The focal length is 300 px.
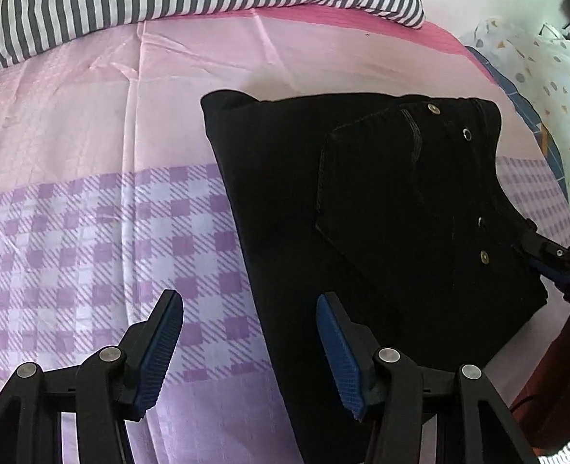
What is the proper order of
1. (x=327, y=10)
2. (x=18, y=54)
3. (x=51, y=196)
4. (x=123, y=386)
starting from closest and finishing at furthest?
1. (x=123, y=386)
2. (x=51, y=196)
3. (x=18, y=54)
4. (x=327, y=10)

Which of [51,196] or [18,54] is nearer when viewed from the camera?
[51,196]

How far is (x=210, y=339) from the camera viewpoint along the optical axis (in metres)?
0.150

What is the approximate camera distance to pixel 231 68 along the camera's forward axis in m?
0.250

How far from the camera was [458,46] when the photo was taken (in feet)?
1.505

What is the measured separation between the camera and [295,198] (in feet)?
0.486

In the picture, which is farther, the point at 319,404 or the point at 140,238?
the point at 140,238

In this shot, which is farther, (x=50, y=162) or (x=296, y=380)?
(x=50, y=162)

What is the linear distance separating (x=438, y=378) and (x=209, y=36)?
0.350 meters

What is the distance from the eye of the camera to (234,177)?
0.155 metres

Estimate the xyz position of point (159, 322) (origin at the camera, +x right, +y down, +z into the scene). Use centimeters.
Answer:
(-4.1, 3.1, 9.0)

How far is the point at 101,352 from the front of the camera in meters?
0.068

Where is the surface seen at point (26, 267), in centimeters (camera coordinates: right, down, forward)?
(-16.0, 2.5, 13.4)

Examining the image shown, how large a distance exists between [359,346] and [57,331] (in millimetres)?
158

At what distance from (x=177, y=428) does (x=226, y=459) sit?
0.103ft

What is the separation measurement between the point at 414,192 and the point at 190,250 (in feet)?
0.440

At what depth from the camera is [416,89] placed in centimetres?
31.2

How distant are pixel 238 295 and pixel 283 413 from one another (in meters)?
0.072

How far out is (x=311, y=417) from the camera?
113 mm

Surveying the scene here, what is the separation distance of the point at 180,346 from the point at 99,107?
0.201 m

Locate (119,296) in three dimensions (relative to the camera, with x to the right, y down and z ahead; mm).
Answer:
(-92, 38, 146)

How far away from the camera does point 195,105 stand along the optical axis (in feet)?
0.718

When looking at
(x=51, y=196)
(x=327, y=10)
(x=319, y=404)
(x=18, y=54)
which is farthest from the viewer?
(x=327, y=10)
